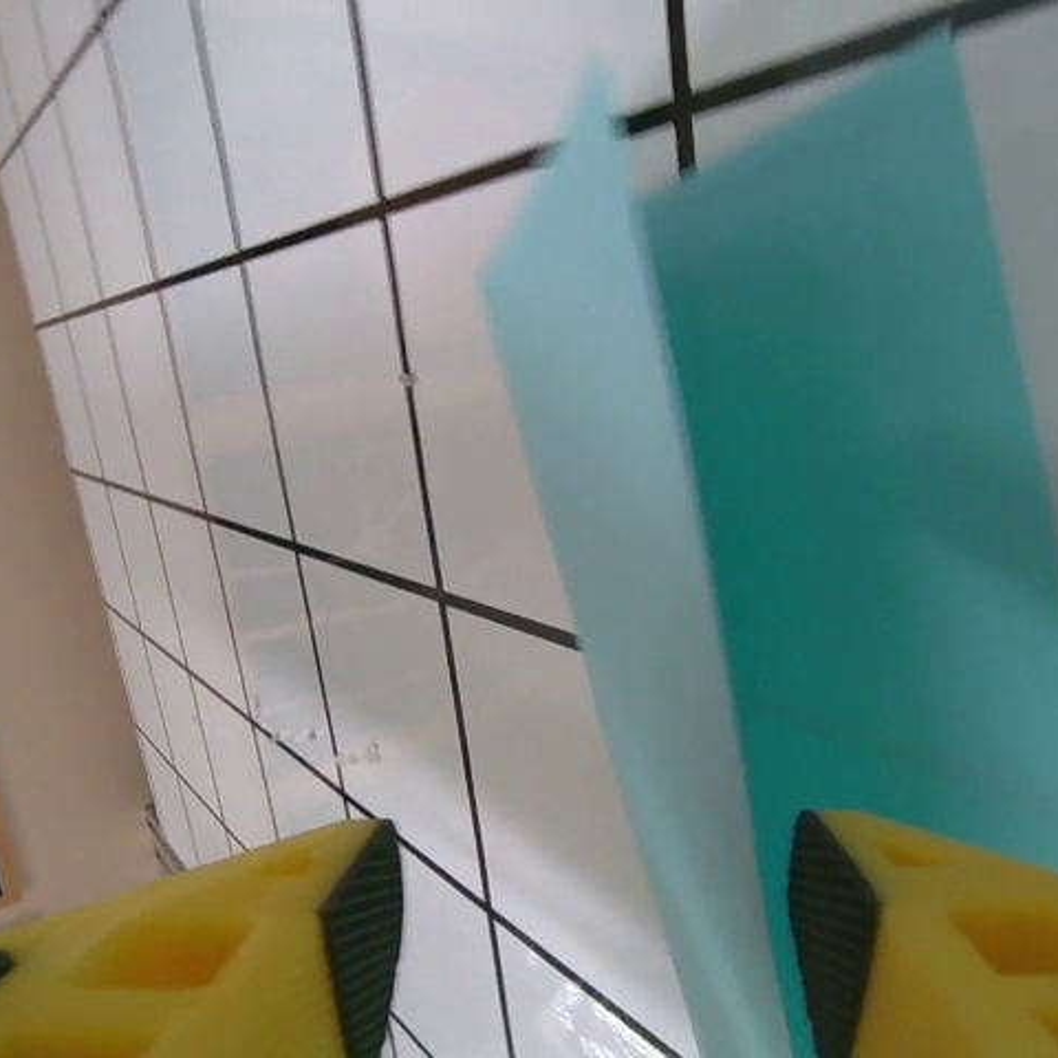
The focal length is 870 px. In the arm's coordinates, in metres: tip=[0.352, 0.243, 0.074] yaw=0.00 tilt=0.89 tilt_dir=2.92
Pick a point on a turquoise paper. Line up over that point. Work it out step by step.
Turquoise paper: at (873, 523)
Going straight down, the gripper lands at: (910, 686)
Error right in the picture ≈ -0.007 m
Error up in the picture ≈ 0.025 m
Picture right, in the arm's axes = (cos(yaw), sin(yaw)) = (cos(0.00), sin(0.00)) = (1.000, 0.000)
Picture up, in the arm's axes = (-sin(yaw), cos(yaw)) = (0.000, 1.000)
Move = error right · picture right + error up · picture up = -0.007 · (1.000, 0.000) + 0.025 · (0.000, 1.000) = (-0.007, 0.025) m
New position = tip + move = (0.352, 0.243) + (-0.007, 0.025) = (0.345, 0.268) m
Length of the move = √((-0.007)² + 0.025²) = 0.026 m
Lined up already (within 0.02 m)? 0.026 ≥ 0.02, so no
